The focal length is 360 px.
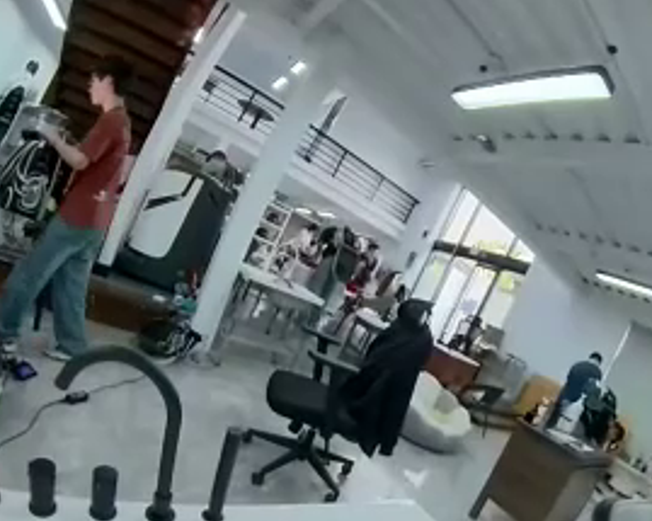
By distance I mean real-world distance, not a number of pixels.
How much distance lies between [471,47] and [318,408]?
237.5cm

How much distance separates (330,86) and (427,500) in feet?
10.162

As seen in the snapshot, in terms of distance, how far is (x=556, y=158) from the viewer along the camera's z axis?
2469 mm

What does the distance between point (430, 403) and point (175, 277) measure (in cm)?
238.3

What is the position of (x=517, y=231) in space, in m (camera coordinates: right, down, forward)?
(2.173, -0.434, 3.985)

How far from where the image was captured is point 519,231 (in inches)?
156.91

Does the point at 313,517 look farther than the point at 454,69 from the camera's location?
No

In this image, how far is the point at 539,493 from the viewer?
1445mm

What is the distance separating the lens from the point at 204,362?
2.730 metres

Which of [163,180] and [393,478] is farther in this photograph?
[163,180]

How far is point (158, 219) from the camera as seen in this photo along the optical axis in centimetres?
313.7

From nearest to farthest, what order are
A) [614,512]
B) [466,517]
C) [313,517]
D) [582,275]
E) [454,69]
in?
[614,512] < [313,517] < [466,517] < [454,69] < [582,275]

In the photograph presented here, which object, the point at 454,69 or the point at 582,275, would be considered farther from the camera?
the point at 582,275

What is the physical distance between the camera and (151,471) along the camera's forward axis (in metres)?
1.395

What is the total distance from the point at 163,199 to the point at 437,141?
238.3cm

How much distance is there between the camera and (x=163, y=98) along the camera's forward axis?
3678 mm

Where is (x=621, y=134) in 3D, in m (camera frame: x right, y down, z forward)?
(1.837, -0.985, 1.968)

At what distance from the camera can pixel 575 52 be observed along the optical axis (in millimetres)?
1724

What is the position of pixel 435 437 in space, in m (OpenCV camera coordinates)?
(0.808, 1.390, 2.592)

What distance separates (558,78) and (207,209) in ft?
8.729

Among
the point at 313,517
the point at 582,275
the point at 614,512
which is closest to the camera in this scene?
the point at 614,512

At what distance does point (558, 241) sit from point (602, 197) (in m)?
1.234

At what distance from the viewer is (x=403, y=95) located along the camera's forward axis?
3279mm
